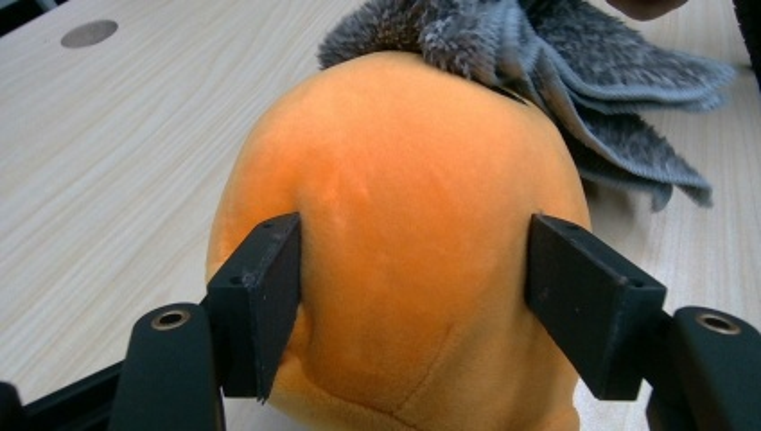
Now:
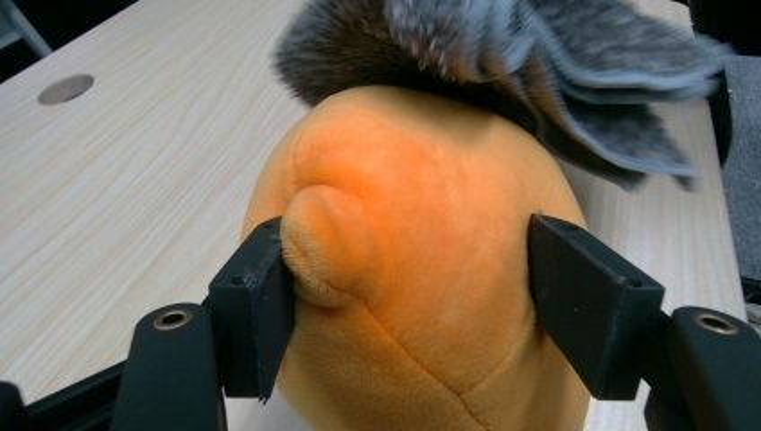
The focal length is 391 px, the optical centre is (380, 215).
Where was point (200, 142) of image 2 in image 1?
[230, 90]
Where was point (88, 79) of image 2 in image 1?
[112, 25]
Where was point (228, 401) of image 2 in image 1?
hidden
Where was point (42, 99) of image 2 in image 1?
[65, 42]
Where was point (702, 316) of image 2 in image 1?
on the gripper
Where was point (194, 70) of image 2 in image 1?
[221, 20]
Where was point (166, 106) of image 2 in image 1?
[193, 54]
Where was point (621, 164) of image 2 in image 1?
moved
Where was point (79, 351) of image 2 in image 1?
[114, 283]
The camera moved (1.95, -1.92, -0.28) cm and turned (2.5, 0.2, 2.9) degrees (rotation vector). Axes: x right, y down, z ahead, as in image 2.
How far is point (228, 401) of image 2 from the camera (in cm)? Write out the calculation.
Same point in image 1: hidden, so can't triangulate
Depth ≈ 17.0 cm
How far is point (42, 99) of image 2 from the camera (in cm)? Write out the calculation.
Same point in image 1: (65, 42)
Lens distortion: small
Without the rotation = (65, 42) rotated by (-2.5, -0.2, -2.9) degrees = (60, 77)
Shift in y = 77 - 99 = -22 px
Pixels from centre = 77 - 215 = -138 px
Depth = (focal length × move down - pixels from centre × move ahead) / shift = (391 × (-1.92) - (-138) × (-0.28)) / (-22) = (-750.72 - 38.64) / (-22) = -789.36 / (-22) = 35.9 cm
